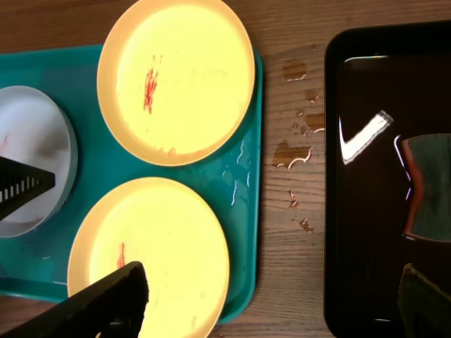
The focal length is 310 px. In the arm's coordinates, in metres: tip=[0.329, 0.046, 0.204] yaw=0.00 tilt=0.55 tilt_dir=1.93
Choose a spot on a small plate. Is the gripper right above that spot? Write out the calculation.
Small plate: at (23, 127)
Where the gripper would land: (318, 219)
Gap right in the picture ~ -0.380 m
Gap up in the picture ~ 0.109 m
Picture right, in the arm's axes = (cos(yaw), sin(yaw)) = (cos(0.00), sin(0.00)) = (1.000, 0.000)
Picture up, in the arm's axes = (-sin(yaw), cos(yaw)) = (0.000, 1.000)
Move = gap right * picture right + gap up * picture up = -0.380 * (1.000, 0.000) + 0.109 * (0.000, 1.000) = (-0.380, 0.109) m
New position = tip + move = (0.329, 0.046) + (-0.380, 0.109) = (-0.051, 0.155) m
Distance to move = sqrt((-0.380)**2 + 0.109**2) = 0.395 m
Lined up (within 0.02 m)? 0.395 >= 0.02, so no
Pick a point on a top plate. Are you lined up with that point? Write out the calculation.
Top plate: at (177, 73)
Where the gripper would land: (318, 219)
Gap right in the picture ~ -0.154 m
Gap up in the picture ~ 0.158 m
Picture right, in the arm's axes = (cos(yaw), sin(yaw)) = (cos(0.00), sin(0.00)) = (1.000, 0.000)
Picture up, in the arm's axes = (-sin(yaw), cos(yaw)) = (0.000, 1.000)
Move = gap right * picture right + gap up * picture up = -0.154 * (1.000, 0.000) + 0.158 * (0.000, 1.000) = (-0.154, 0.158) m
New position = tip + move = (0.329, 0.046) + (-0.154, 0.158) = (0.175, 0.204) m
Distance to move = sqrt((-0.154)**2 + 0.158**2) = 0.221 m
Lined up (within 0.02 m)? 0.221 >= 0.02, so no
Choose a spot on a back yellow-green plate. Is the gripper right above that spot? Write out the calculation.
Back yellow-green plate: at (152, 225)
Where the gripper would land: (318, 219)
Gap right in the picture ~ -0.179 m
Gap up in the picture ~ -0.011 m
Picture right, in the arm's axes = (cos(yaw), sin(yaw)) = (cos(0.00), sin(0.00)) = (1.000, 0.000)
Picture up, in the arm's axes = (-sin(yaw), cos(yaw)) = (0.000, 1.000)
Move = gap right * picture right + gap up * picture up = -0.179 * (1.000, 0.000) + (-0.011) * (0.000, 1.000) = (-0.179, -0.011) m
New position = tip + move = (0.329, 0.046) + (-0.179, -0.011) = (0.150, 0.035) m
Distance to move = sqrt((-0.179)**2 + (-0.011)**2) = 0.179 m
Lined up (within 0.02 m)? 0.179 >= 0.02, so no
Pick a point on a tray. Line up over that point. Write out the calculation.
Tray: at (21, 263)
Where the gripper would land: (318, 219)
Gap right in the picture ~ -0.372 m
Gap up in the picture ~ -0.065 m
Picture right, in the arm's axes = (cos(yaw), sin(yaw)) = (cos(0.00), sin(0.00)) = (1.000, 0.000)
Picture up, in the arm's axes = (-sin(yaw), cos(yaw)) = (0.000, 1.000)
Move = gap right * picture right + gap up * picture up = -0.372 * (1.000, 0.000) + (-0.065) * (0.000, 1.000) = (-0.372, -0.065) m
New position = tip + move = (0.329, 0.046) + (-0.372, -0.065) = (-0.043, -0.019) m
Distance to move = sqrt((-0.372)**2 + (-0.065)**2) = 0.378 m
Lined up to begin with (within 0.02 m)? 0.378 >= 0.02, so no
